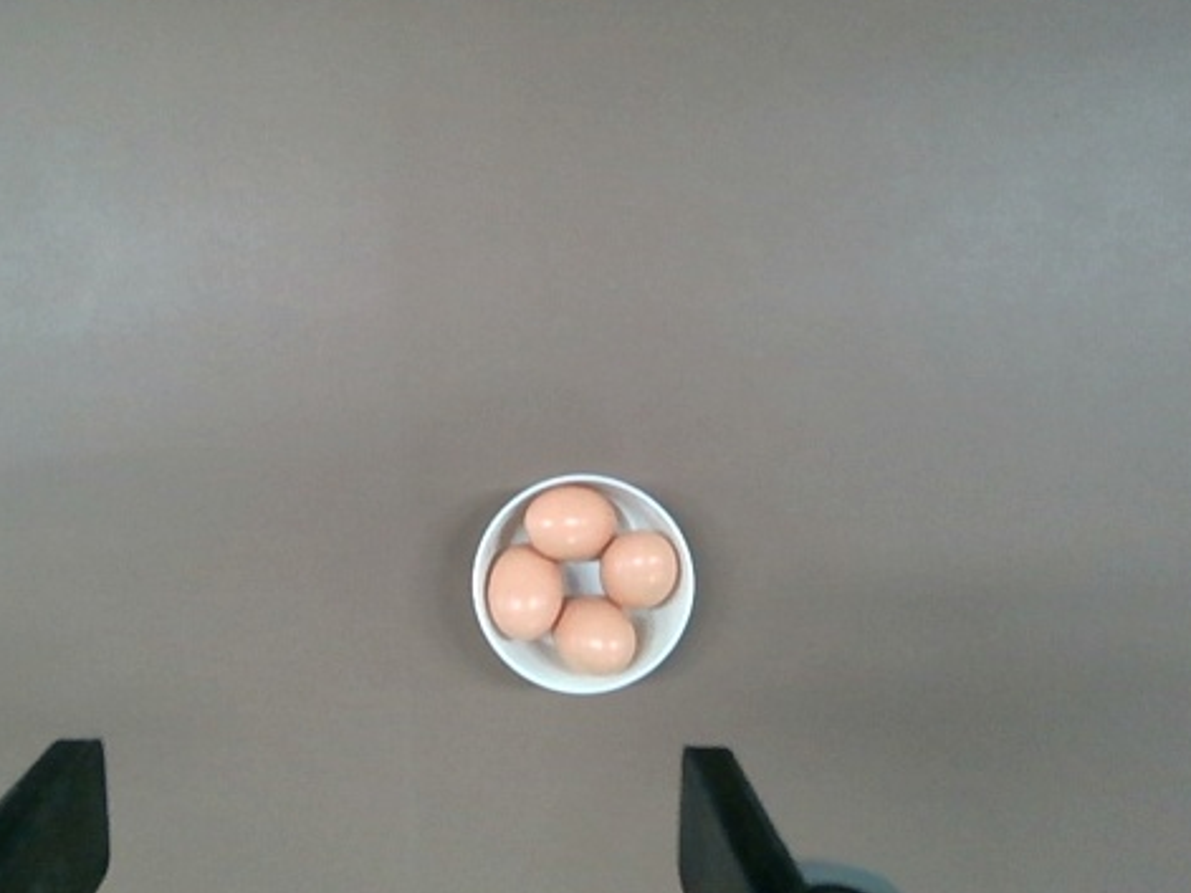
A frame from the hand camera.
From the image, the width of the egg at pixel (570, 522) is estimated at 5cm.
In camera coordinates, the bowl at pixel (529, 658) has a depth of 54cm.
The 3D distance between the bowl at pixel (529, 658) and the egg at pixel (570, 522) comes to 8cm.
